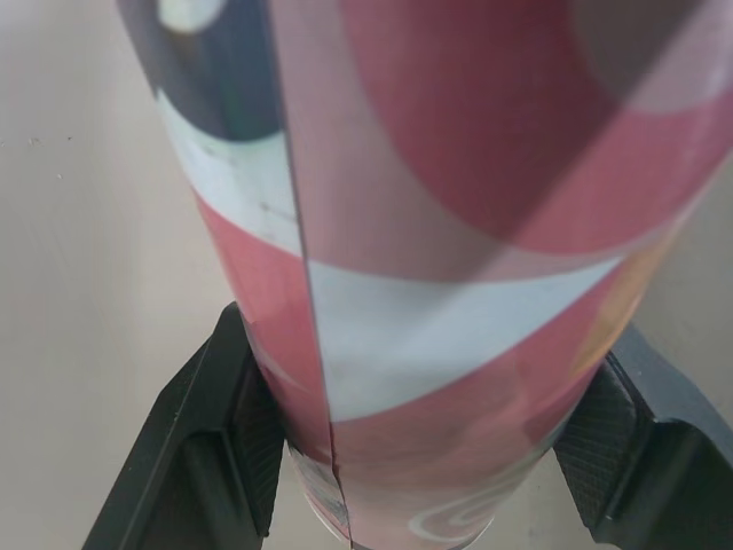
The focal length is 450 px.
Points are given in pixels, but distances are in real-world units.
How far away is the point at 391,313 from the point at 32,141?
176 millimetres

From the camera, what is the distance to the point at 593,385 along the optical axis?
0.066 m

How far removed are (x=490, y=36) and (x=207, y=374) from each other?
0.055 metres

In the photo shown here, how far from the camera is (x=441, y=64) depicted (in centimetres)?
3.9

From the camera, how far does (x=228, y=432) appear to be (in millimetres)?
59

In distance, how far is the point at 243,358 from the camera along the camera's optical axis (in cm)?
6.5

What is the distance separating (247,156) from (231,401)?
3.3cm

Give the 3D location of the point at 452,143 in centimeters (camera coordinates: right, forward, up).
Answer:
(0.8, 4.3, 1.2)

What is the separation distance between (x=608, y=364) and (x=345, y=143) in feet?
0.162

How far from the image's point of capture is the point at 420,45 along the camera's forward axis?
0.125 ft

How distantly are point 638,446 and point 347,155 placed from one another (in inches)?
2.12

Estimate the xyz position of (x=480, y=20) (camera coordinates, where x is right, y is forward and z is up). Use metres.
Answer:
(0.009, 0.037, 0.021)

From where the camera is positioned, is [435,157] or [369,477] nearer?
[435,157]

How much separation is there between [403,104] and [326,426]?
0.042m

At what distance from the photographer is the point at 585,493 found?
0.225ft

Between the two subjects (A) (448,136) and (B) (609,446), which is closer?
(A) (448,136)

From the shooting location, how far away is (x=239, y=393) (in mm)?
61

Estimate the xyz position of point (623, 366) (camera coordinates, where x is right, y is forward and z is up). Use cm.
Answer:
(3.6, 6.3, -1.3)

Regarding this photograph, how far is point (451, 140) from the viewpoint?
0.139 ft

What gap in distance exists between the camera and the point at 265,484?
0.222ft

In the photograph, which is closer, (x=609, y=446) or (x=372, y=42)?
(x=372, y=42)
